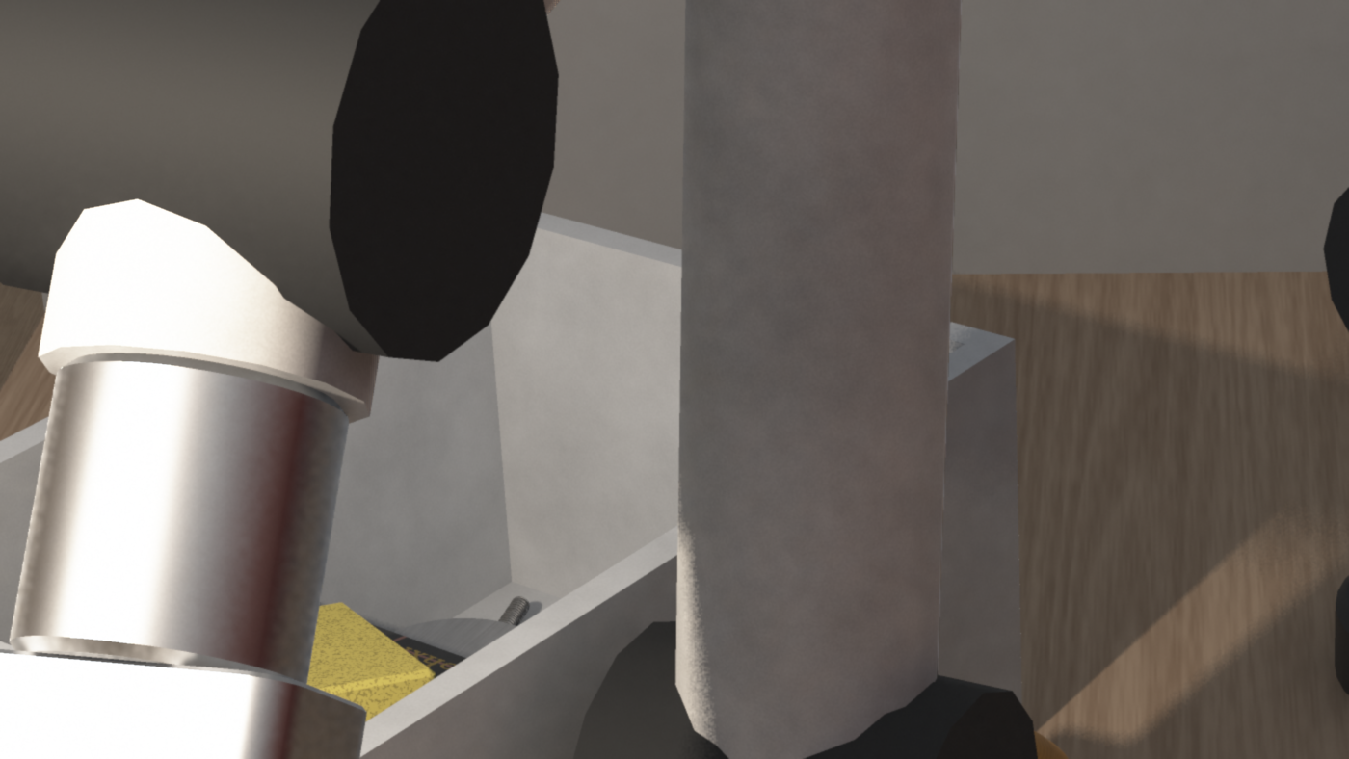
<question>How far back from the lens is point (774, 143)?
A) 4ft
B) 2ft</question>
<answer>A</answer>
<question>I'd like to know the distance between point (987, 707) and point (1139, 297).
A) 9ft
B) 2ft
C) 1ft
D) 5ft</question>
<answer>B</answer>
<question>Of point (592, 447) and point (216, 417), which is a longer way from the camera?
A) point (592, 447)
B) point (216, 417)</question>
<answer>A</answer>
<question>how far away is point (1139, 297) from the camera in this shot
A) 3ft
B) 6ft
C) 5ft</question>
<answer>B</answer>
<question>How far does point (216, 417) sit from point (774, 143)?
A) 4ft
B) 7ft
C) 1ft
D) 2ft</question>
<answer>C</answer>
<question>Depth to point (408, 454), please.
A) 10ft
B) 5ft
C) 3ft</question>
<answer>B</answer>
